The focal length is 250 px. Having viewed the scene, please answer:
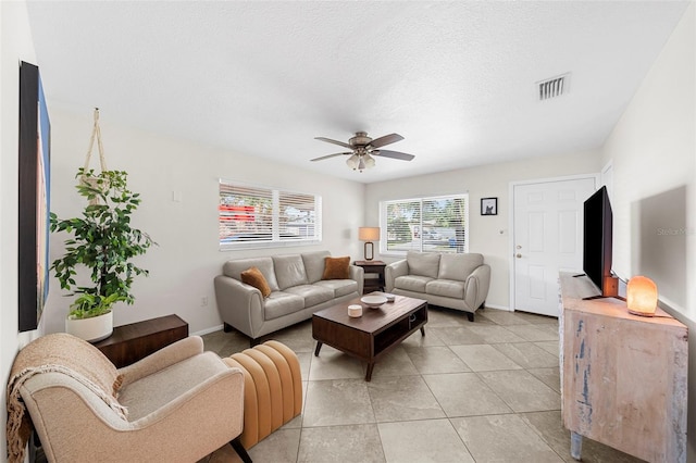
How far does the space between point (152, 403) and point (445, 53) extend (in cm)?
253

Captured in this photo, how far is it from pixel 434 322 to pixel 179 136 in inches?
154

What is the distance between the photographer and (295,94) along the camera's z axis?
6.42ft

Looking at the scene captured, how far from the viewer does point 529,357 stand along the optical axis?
2.52m

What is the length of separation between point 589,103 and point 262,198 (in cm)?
380

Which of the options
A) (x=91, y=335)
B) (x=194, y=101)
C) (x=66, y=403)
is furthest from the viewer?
(x=194, y=101)

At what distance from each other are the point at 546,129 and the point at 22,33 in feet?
12.8

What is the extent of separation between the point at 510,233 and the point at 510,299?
1.03 metres

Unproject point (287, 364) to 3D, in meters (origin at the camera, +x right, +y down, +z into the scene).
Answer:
(-0.41, 0.91, 1.72)

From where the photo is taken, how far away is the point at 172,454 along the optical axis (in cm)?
109

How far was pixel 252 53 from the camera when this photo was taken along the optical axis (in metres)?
1.53

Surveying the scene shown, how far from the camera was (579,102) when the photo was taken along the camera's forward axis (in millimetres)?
2123

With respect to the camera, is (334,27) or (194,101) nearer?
(334,27)

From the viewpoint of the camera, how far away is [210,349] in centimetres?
272

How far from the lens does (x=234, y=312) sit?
291cm

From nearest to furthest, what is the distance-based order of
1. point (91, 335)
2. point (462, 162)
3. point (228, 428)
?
point (228, 428)
point (91, 335)
point (462, 162)

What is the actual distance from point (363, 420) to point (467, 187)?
3.85 metres

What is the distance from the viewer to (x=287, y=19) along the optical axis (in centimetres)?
129

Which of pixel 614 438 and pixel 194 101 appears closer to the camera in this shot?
pixel 614 438

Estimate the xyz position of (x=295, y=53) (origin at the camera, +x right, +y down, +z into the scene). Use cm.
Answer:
(-32, -107, 152)

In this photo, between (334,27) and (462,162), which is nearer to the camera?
(334,27)

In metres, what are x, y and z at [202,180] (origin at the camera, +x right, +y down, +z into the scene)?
(-1.80, -0.63, 3.13)

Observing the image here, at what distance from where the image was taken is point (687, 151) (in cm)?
129
